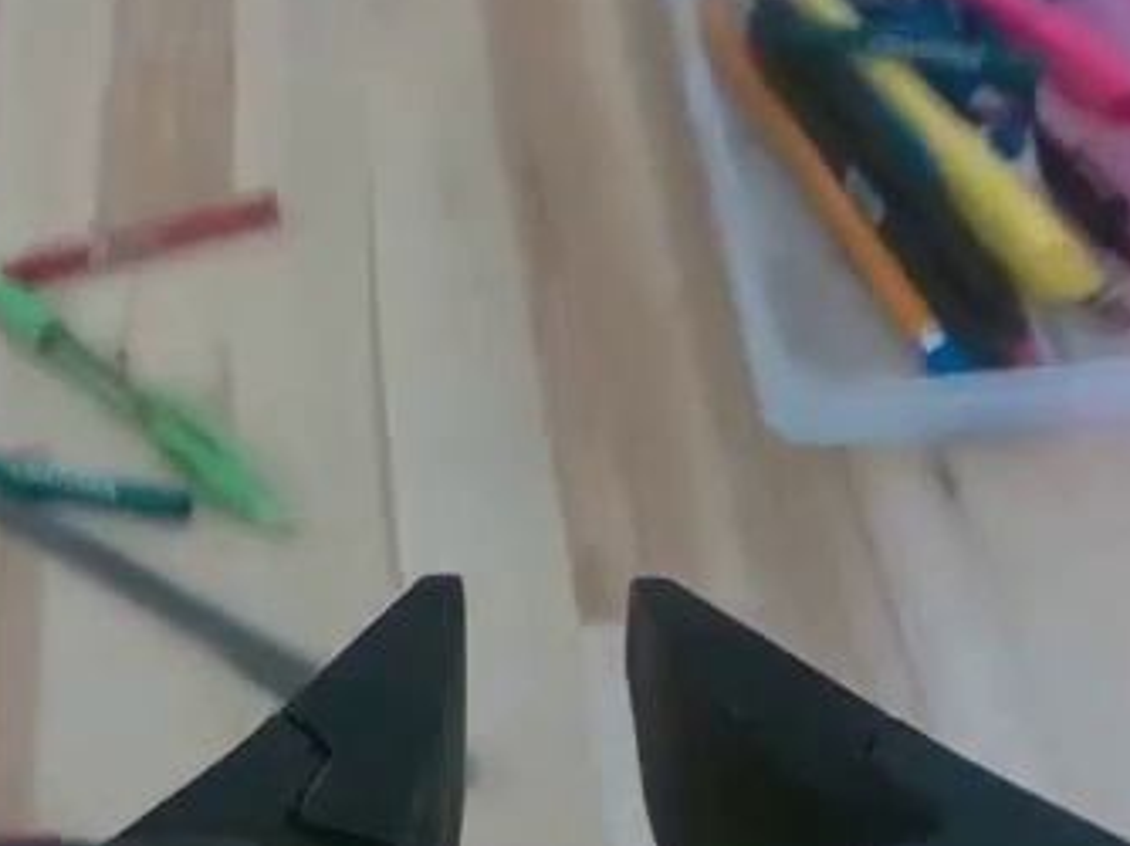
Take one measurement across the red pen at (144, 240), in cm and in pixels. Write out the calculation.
Actual size ≈ 8.7 cm
Edges: (5, 275), (278, 207)
Size in pixels = √((278 − 5)² + (275 − 207)²) = 281 px
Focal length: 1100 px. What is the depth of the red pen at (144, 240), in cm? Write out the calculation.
Depth = focal length × actual size ÷ size in pixels = 1100 × 8.7 ÷ 281 = 34.1 cm
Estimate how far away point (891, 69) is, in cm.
33.0
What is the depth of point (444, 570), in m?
0.287
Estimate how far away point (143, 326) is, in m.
0.330
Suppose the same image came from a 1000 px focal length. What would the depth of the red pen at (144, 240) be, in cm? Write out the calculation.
Depth = focal length × actual size ÷ size in pixels = 1000 × 8.7 ÷ 281 = 31.0 cm
